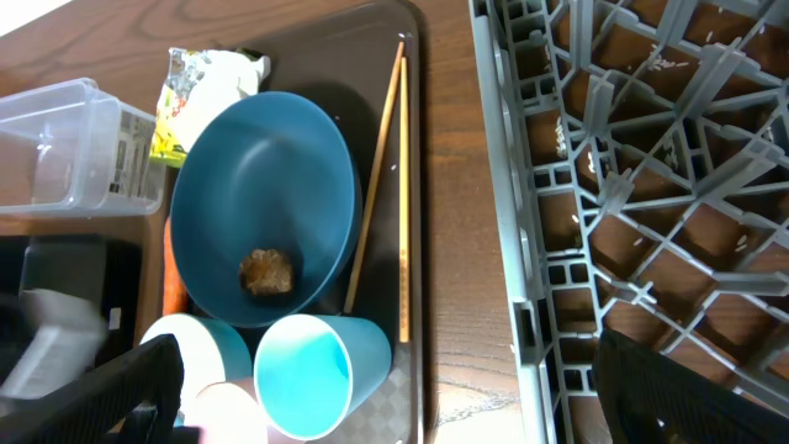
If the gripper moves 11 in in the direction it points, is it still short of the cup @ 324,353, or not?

no

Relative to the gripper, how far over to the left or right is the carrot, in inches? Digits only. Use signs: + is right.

-9

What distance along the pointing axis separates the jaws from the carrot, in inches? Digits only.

10

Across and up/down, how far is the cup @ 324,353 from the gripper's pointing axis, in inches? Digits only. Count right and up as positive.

-2, -6

